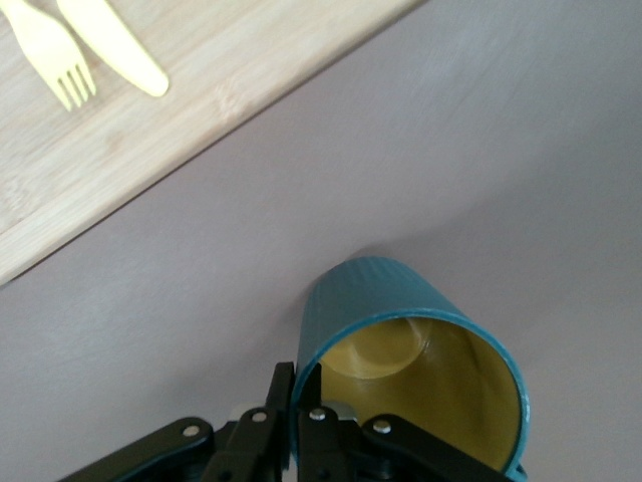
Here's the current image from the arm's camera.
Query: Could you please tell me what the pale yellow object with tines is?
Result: It is a fork.
Query: the depth at the spot at column 325, row 299? No need to be exact.
Result: 18 cm
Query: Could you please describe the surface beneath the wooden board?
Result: It is a plain, smooth grey surface.
Query: In this picture, how far from the camera is the spot at column 183, row 455? No need to be exact.
Result: 10 cm
Query: The spot at column 571, row 424 and the spot at column 383, row 461: which of them is farther from the lens?
Result: The spot at column 571, row 424
Query: is the cup at pixel column 401, row 312 further away than 30 cm from cam
Result: Nope
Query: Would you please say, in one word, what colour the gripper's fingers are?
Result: Black
